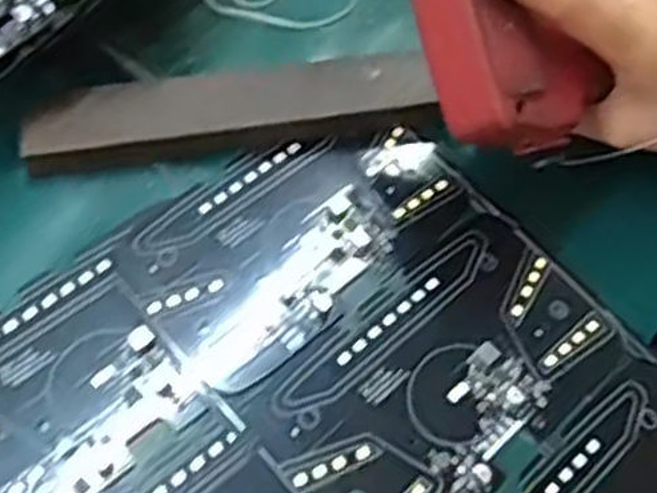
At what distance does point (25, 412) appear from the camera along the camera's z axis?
0.33m

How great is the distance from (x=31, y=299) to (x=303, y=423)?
108mm

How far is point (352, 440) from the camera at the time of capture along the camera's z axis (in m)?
0.33

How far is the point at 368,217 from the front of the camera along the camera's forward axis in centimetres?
37.1

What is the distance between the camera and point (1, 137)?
0.38 m

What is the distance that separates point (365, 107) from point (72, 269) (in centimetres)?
13.0

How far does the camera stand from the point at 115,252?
14.08 inches

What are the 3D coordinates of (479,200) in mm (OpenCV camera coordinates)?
(61, -19, 380)

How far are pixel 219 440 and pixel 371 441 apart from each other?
0.168ft

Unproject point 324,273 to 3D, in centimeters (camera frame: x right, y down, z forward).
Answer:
(-0.1, 1.0, 35.8)

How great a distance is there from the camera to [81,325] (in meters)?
0.34

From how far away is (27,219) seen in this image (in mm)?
365

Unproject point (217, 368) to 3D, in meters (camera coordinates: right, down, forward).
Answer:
(-0.038, 0.042, 0.340)

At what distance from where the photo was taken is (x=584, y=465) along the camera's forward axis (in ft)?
1.10

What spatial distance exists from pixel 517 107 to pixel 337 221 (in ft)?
0.30

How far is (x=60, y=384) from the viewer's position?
335 millimetres

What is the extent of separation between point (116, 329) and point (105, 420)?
1.25 inches
